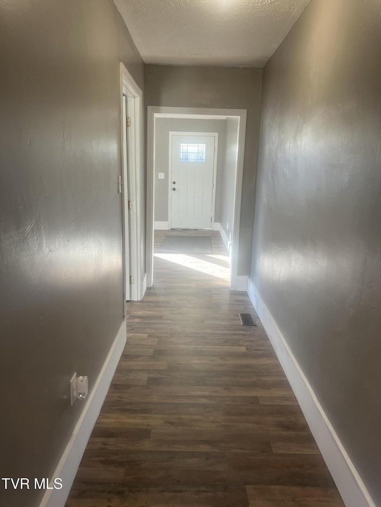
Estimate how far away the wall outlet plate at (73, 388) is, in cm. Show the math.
Opposite edges: (73, 374), (72, 404)
Actual size ≈ 14.2 cm
Size in the image = √((73 - 72)² + (404 - 374)²) = 30 px
Focal length ≈ 340 px
Depth = focal length · actual size / size in the image = 340 · 14.2 / 30 = 160.9 cm
